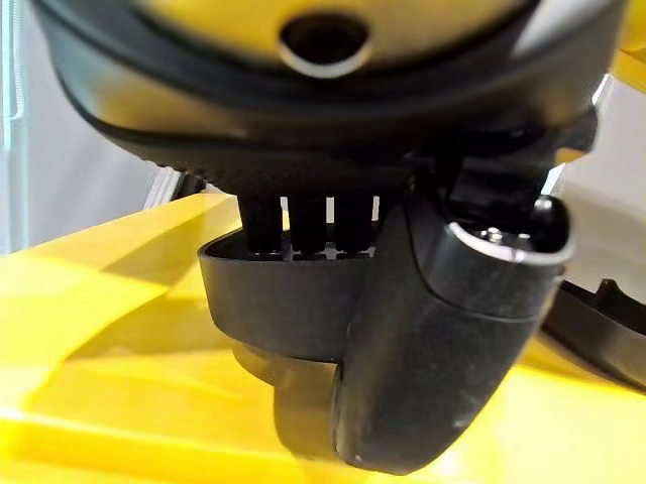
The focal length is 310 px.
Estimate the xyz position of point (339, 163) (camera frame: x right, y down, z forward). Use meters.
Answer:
(0.000, -0.018, 0.062)

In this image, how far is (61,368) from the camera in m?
0.11

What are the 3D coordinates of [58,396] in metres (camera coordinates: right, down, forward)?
(-0.094, 0.048, 0.102)

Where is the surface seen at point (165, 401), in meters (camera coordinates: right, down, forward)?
(-0.062, 0.053, 0.110)

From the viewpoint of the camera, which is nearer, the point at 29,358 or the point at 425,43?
the point at 425,43

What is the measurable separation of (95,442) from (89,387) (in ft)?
0.07

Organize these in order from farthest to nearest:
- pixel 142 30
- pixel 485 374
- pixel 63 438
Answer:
pixel 63 438 → pixel 485 374 → pixel 142 30

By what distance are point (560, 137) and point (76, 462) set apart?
0.16 metres

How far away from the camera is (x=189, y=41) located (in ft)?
0.15

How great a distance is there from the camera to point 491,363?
0.207ft

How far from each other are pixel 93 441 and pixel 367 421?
0.293 ft

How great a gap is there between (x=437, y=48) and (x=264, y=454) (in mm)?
119

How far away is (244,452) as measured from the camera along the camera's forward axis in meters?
0.10

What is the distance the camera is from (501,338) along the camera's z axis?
0.06 metres

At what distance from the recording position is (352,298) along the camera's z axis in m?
0.08

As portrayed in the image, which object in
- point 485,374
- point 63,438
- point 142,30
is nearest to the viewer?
point 142,30

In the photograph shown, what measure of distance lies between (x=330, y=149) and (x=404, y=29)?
0.02m

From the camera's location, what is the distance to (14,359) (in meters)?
0.11

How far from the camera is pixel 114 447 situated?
98mm

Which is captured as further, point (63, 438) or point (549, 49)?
point (63, 438)

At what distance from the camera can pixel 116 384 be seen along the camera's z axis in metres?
0.11

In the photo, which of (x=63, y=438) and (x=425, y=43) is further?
(x=63, y=438)

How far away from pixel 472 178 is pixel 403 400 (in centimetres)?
5.0
